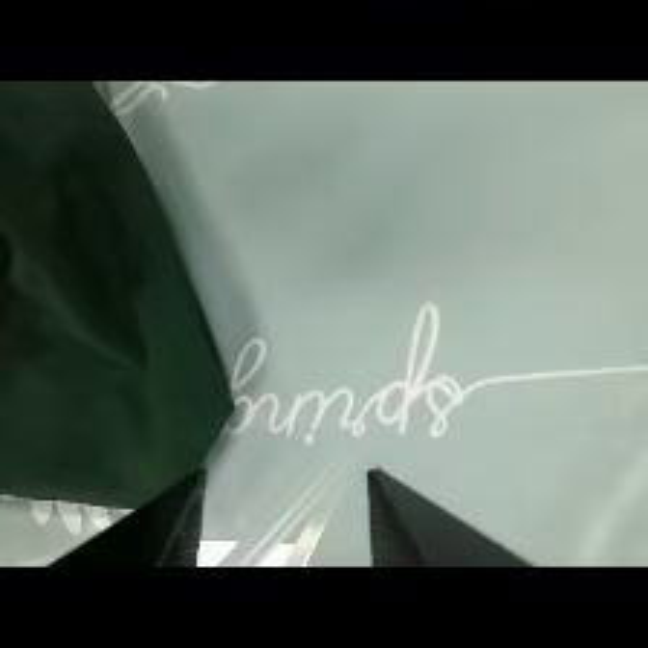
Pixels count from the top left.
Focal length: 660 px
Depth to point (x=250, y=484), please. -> Roughly 28.2 centimeters
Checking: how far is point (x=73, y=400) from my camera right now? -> Roughly 28.1 centimeters
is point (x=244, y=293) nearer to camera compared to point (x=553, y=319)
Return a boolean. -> False
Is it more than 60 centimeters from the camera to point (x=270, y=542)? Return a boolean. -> False
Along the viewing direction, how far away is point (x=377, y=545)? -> Roughly 18.3 centimeters
